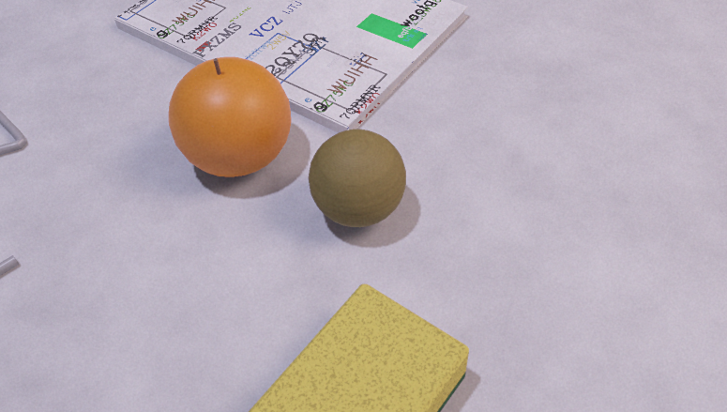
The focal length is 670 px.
The estimated depth of the book located at (303,35) from the camera is 51.2 cm.
The depth of the ball located at (357,177) is 36.2 cm.
When the spot at (204,387) and the spot at (502,156) are compared by distance to the camera, the closer is the spot at (204,387).
Between the spot at (295,51) and the spot at (182,99), the one that lies farther from the camera is the spot at (295,51).
The direct distance between the spot at (295,51) and the book located at (303,35) works out to 2.0 cm.
When the spot at (388,143) and the spot at (397,38) are compared by camera distance, the farther is the spot at (397,38).
